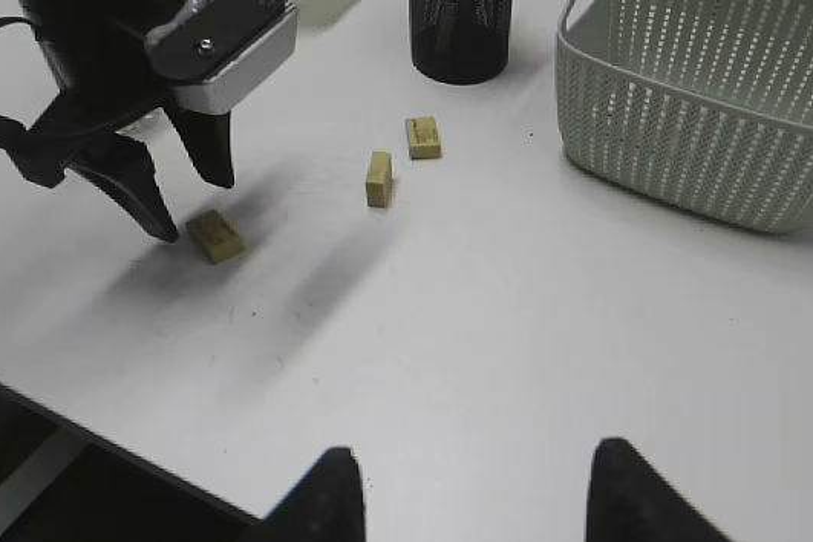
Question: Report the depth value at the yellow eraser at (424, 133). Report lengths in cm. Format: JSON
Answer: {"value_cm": 52.3}

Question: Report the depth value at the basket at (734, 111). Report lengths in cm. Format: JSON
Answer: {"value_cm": 42.0}

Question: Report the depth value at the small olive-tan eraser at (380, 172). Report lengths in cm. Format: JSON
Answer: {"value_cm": 48.1}

